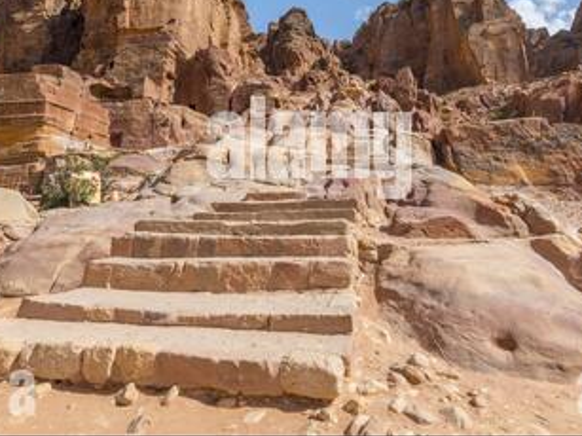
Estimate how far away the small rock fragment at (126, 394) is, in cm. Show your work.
Opposite edges: (115, 394), (138, 394)
Actual size ≈ 12.6 cm
Size in pixels = 138 − 115 = 23 px
Focal length ≈ 420 px
Distance from the camera = focal length × actual size ÷ size in pixels = 420 × 12.6 ÷ 23 = 230.1 cm
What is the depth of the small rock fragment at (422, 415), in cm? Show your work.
Opposite edges: (404, 408), (437, 422)
Actual size ≈ 17.3 cm
Size in pixels = √((437 − 404)² + (422 − 408)²) = 36 px
Distance from the camera = focal length × actual size ÷ size in pixels = 420 × 17.3 ÷ 36 = 201.8 cm
